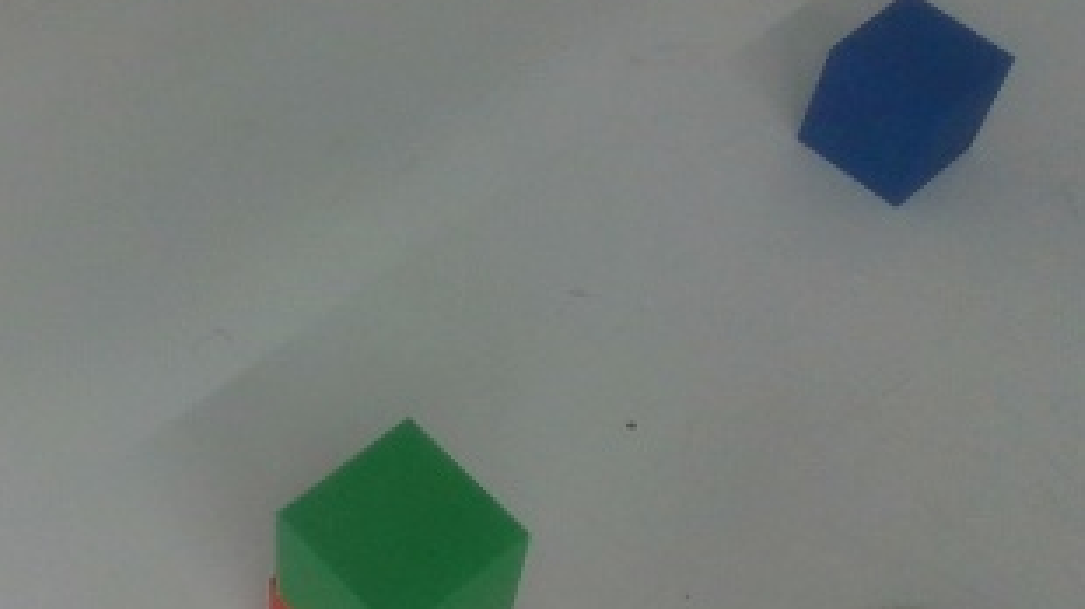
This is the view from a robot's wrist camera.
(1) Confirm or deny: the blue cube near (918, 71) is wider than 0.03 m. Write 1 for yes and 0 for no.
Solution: 1
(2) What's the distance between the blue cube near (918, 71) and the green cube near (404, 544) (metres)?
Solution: 0.324 m
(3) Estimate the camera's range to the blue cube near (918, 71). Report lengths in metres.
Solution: 0.610 m
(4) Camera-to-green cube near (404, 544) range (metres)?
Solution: 0.419 m
